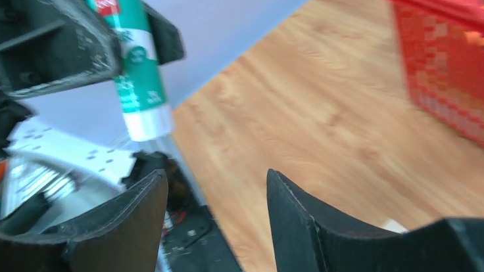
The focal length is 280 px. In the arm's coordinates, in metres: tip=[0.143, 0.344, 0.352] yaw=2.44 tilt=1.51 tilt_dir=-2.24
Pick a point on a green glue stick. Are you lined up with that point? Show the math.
Green glue stick: at (115, 2)
Where the gripper would land if it went straight down: (204, 177)
Gap right in the picture ≈ 0.012 m, ignoring height (the point only appears left of the landing spot because of the viewpoint)
Gap up in the picture ≈ 0.023 m
Picture right, in the arm's axes = (cos(yaw), sin(yaw)) = (cos(2.44), sin(2.44)) = (-0.764, 0.645)
Picture up, in the arm's axes = (-sin(yaw), cos(yaw)) = (-0.645, -0.764)
Move = gap right · picture right + gap up · picture up = 0.012 · (-0.764, 0.645) + 0.023 · (-0.645, -0.764) = (-0.024, -0.010) m
New position = tip + move = (0.143, 0.344) + (-0.024, -0.010) = (0.119, 0.334) m
Length of the move = √((-0.024)² + (-0.010)²) = 0.026 m
Lined up (within 0.02 m)? 0.026 ≥ 0.02, so no
